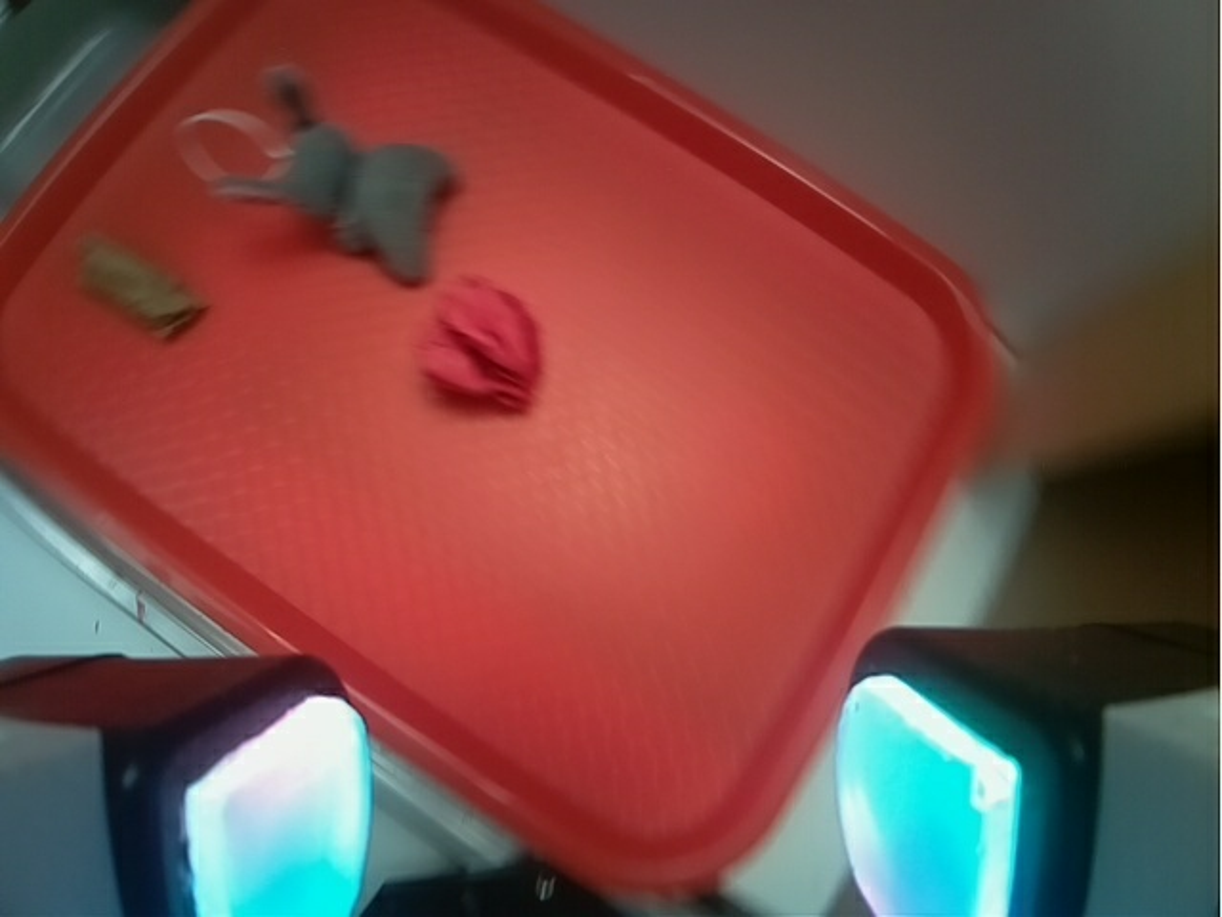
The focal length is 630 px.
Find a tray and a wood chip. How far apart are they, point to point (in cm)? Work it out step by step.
Tray: pixel (764, 442), depth: about 28.9 cm
Wood chip: pixel (140, 287), depth: about 27.9 cm
Offset across the image: about 29.8 cm
Depth offset = 28.9 - 27.9 = 1.0 cm
Distance = sqrt(offset across the image^2 + depth offset^2) = sqrt(29.8^2 + 1.0^2) = 29.8 cm
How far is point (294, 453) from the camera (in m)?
0.273
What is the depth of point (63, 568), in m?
0.262
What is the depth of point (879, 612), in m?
0.267
